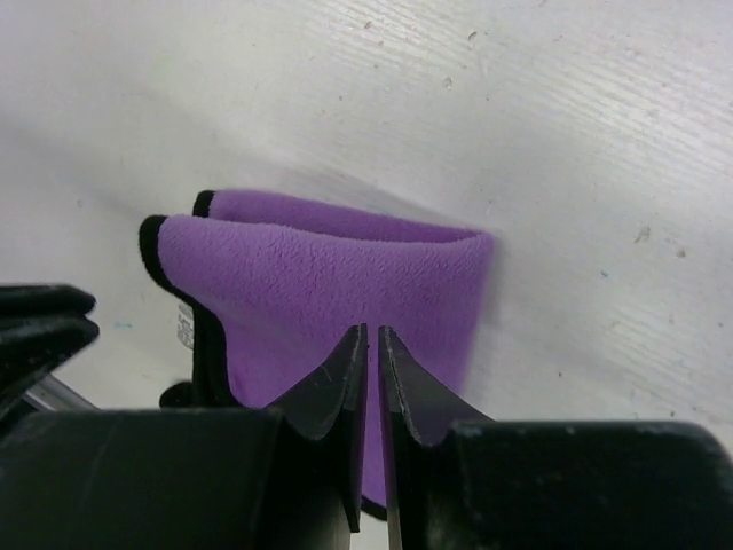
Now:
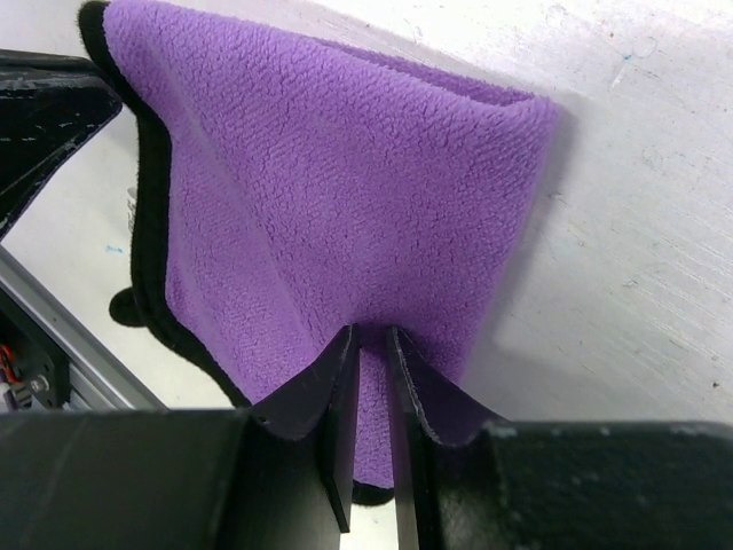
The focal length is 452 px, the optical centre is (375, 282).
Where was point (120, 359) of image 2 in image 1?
hidden
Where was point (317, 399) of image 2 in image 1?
on the gripper
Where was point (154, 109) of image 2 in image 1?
moved
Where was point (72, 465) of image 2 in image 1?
on the gripper
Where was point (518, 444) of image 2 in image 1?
on the gripper
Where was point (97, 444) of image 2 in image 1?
on the gripper
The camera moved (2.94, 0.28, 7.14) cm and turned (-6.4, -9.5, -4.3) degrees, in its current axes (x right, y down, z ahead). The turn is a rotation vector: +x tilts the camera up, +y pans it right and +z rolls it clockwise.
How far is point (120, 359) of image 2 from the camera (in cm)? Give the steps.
Match in image 1: hidden, so can't triangulate
Depth by eye ≈ 28.7 cm
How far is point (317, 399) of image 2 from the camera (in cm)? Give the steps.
Match in image 1: it moves with the camera, so can't triangulate
Depth by eye ≈ 8.6 cm
